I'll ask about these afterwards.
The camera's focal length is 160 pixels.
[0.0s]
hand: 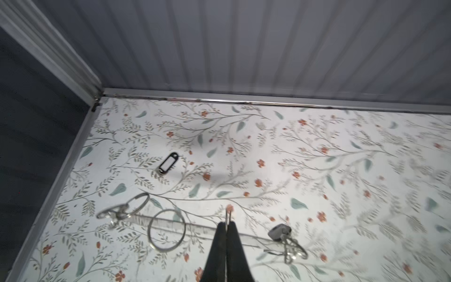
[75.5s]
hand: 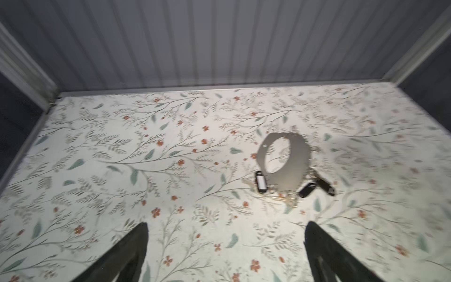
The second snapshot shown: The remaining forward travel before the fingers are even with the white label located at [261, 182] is 8.2 inches.
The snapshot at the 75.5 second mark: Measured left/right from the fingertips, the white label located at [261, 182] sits 3.2 inches right.
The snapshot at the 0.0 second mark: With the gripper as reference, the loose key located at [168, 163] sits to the left.
